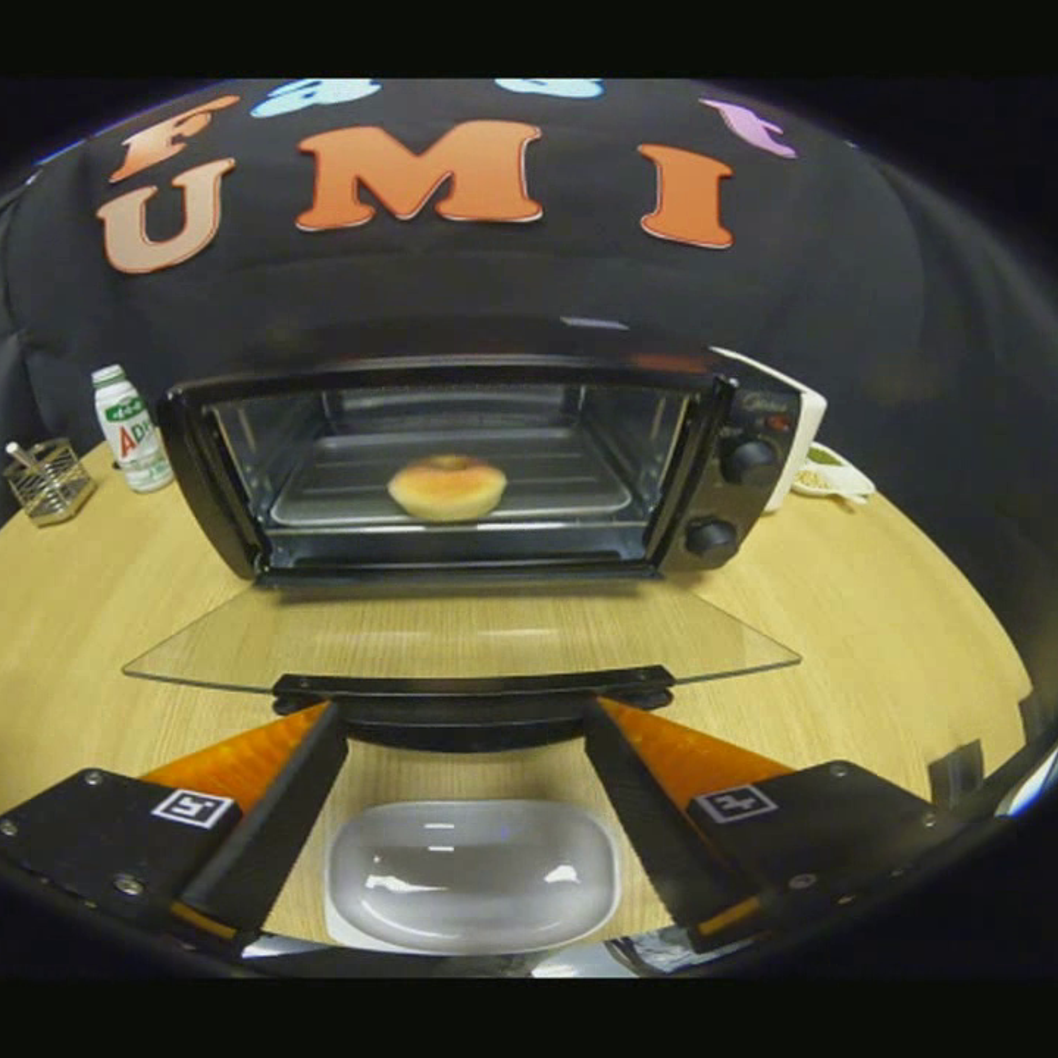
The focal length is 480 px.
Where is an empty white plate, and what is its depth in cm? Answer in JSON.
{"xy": [472, 875], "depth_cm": 17.6}
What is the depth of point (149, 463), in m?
0.479
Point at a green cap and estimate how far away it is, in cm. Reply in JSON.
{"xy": [110, 375], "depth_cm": 38.9}
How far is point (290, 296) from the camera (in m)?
0.697
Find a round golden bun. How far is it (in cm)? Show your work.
Position in the image: (447, 487)
Opposite edges: (387, 489), (504, 489)
Apparent size = 504 − 387 = 117 px
Real size ≈ 7.2 cm
Depth = focal length × real size ÷ apparent size = 480 × 7.2 ÷ 117 = 29.5 cm
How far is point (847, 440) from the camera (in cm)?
82.8
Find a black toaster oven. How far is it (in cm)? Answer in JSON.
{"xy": [454, 379], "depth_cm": 22.5}
